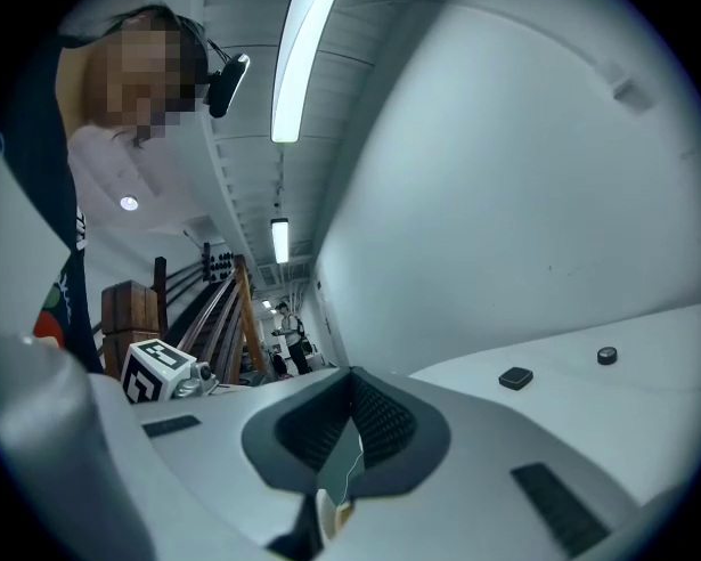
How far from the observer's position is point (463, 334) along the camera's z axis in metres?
0.718

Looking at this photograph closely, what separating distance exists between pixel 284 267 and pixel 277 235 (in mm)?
1588

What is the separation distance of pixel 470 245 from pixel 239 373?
243.2 centimetres

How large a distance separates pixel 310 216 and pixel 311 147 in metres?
1.170

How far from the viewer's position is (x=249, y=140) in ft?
3.730

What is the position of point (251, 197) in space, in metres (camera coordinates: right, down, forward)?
(-1.197, -1.000, 1.795)

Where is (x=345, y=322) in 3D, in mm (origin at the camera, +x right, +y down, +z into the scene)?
(-63, 576, 2332)

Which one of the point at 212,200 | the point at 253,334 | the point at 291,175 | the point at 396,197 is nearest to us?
the point at 396,197

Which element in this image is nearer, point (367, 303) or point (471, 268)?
point (471, 268)

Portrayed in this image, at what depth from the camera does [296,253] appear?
11.078 feet

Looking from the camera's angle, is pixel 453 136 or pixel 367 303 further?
pixel 367 303

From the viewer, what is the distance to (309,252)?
344.5 cm

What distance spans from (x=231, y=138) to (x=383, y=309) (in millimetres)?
1964

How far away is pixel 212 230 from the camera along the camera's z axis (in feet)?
14.726

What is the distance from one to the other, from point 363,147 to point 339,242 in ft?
3.431

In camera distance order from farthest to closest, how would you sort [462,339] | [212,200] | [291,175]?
[291,175], [212,200], [462,339]

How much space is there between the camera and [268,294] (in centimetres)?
430.6

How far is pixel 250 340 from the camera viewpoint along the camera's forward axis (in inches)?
83.17

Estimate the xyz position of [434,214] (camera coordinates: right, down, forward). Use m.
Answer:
(0.408, -0.318, 0.754)

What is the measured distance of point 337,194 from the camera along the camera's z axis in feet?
5.808

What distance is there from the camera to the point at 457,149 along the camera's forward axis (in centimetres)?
54.8

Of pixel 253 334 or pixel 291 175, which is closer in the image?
pixel 291 175

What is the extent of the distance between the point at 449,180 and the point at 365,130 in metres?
0.897
